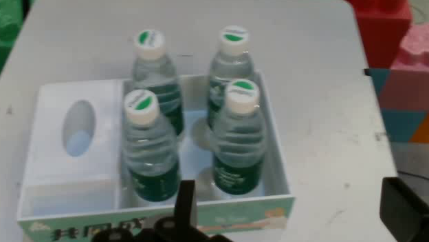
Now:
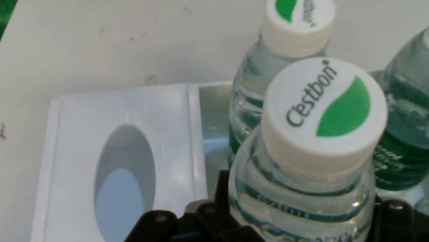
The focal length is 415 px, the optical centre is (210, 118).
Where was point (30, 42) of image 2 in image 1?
[27, 58]
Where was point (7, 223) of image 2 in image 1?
[13, 160]
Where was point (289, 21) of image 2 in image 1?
[143, 44]
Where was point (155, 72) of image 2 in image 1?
[106, 76]
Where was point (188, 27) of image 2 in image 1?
[130, 49]
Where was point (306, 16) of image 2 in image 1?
[151, 42]
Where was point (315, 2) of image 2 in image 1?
[155, 37]
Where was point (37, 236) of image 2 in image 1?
[33, 151]
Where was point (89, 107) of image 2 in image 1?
[61, 90]
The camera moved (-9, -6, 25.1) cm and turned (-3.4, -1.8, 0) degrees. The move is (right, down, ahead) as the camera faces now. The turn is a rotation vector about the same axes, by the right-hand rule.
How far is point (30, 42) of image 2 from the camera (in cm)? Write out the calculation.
Match in image 1: (27, 58)
Lens distortion: small
With the camera's turn undone = (27, 58) rotated by (3.4, 1.8, 0) degrees = (41, 34)
Disparity in x = 41 - 30 = 11 px
Pixels from centre = 41 - 210 = -169 px
Depth = (focal length * move right - pixels from centre * move ahead) / disparity = (415 * (-9) - (-169) * 25.1) / 11 = (-3735 - (-4241.9)) / 11 = 506.9 / 11 = 46.1 cm
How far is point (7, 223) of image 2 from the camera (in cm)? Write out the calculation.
Match in image 1: (13, 160)
Lens distortion: small
With the camera's turn undone = (13, 160) rotated by (3.4, 1.8, 0) degrees = (30, 135)
Disparity in y = 135 - 223 = -88 px
Pixels from centre = 135 - 118 = 17 px
Depth = (focal length * move down - pixels from centre * move ahead) / disparity = (415 * (-6) - 17 * 25.1) / (-88) = (-2490 - 426.7) / (-88) = -2916.7 / (-88) = 33.1 cm
